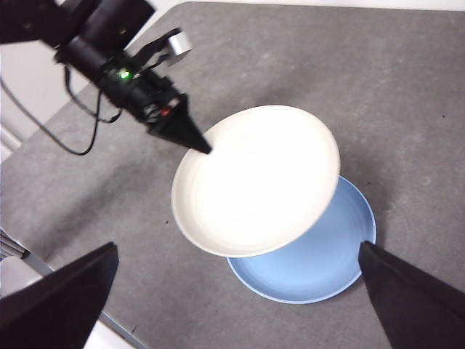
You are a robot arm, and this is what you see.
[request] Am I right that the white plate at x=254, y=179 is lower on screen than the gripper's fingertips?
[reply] nope
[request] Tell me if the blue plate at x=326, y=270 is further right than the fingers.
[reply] yep
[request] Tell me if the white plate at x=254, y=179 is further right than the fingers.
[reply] yep
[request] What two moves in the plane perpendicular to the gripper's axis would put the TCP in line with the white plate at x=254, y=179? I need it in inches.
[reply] right by 0.8 inches and down by 3.0 inches
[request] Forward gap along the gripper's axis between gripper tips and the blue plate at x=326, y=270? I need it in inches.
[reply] roughly 9.2 inches
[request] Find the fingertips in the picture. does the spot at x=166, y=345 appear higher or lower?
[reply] lower
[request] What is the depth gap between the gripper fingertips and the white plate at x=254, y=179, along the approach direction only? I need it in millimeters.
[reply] roughly 257 millimeters
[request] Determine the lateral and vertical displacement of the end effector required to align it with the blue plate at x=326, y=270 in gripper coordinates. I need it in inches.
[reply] right by 4.3 inches and down by 7.5 inches
